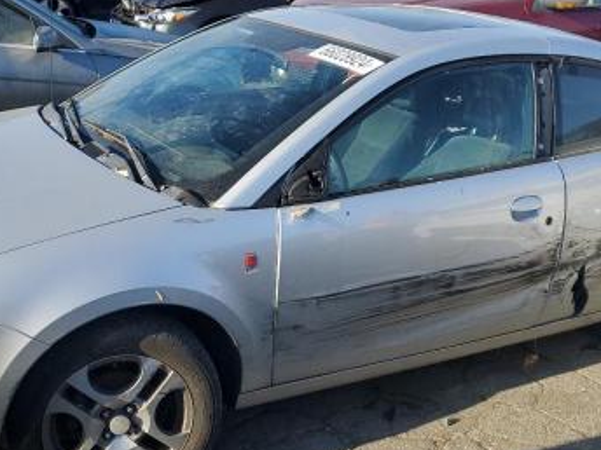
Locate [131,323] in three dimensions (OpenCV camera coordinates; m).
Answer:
(-0.52, 0.30, 2.71)

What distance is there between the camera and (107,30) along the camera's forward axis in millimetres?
6549

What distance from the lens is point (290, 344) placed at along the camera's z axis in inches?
119

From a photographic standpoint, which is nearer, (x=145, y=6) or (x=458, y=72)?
(x=458, y=72)

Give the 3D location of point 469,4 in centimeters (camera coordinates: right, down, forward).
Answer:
(136, -179, 716)

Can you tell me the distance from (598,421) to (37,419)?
2213mm

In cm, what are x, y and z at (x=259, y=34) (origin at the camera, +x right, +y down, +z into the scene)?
(-18, -82, 377)

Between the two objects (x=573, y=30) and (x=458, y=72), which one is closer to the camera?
(x=458, y=72)

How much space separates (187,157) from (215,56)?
0.76 meters

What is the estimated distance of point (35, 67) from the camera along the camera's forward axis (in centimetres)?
557

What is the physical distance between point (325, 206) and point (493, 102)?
37.8 inches

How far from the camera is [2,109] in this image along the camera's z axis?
5467 millimetres

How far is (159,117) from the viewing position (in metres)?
3.43

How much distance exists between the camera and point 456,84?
11.3 ft

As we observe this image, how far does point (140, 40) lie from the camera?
636 cm

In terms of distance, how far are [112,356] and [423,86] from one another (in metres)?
1.53

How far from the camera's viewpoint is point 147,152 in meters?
3.20

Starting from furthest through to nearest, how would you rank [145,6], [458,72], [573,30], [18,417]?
[145,6]
[573,30]
[458,72]
[18,417]

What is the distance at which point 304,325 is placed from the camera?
119 inches

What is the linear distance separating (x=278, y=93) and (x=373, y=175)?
0.48 metres

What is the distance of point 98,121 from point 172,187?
0.75 m

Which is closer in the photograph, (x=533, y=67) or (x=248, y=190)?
(x=248, y=190)

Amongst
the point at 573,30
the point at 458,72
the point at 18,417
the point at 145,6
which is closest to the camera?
the point at 18,417
